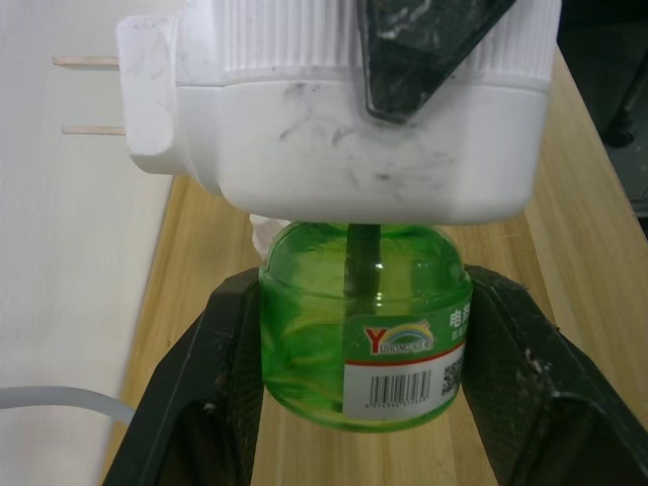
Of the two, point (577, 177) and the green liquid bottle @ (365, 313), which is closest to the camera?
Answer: the green liquid bottle @ (365, 313)
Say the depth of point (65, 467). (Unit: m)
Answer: approx. 0.182 m
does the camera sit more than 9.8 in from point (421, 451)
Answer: no
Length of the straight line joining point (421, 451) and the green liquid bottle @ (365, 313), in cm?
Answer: approx. 14.2 cm
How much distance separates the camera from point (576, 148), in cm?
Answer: approx. 22.5 cm
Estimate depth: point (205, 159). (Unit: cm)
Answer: approx. 6.3 cm
